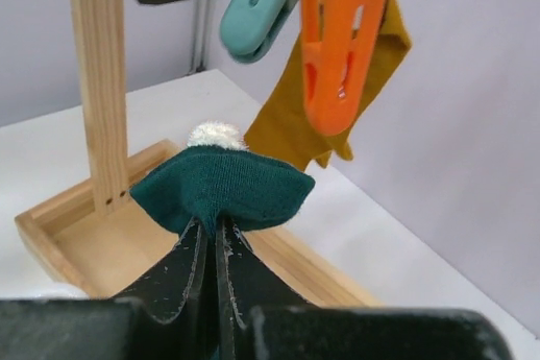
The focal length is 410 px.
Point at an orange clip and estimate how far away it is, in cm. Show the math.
Pixel: (345, 31)
Edge pixels: (301, 13), (377, 29)
Apparent size = sqrt((377 - 301)^2 + (29 - 13)^2) = 78 px
True size ≈ 2.5 cm
Depth = focal length * true size / apparent size = 410 * 2.5 / 78 = 13.1 cm
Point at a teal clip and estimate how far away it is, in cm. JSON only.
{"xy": [264, 5], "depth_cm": 12.2}
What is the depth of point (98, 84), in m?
0.42
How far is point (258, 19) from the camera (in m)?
0.12
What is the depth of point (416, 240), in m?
0.60
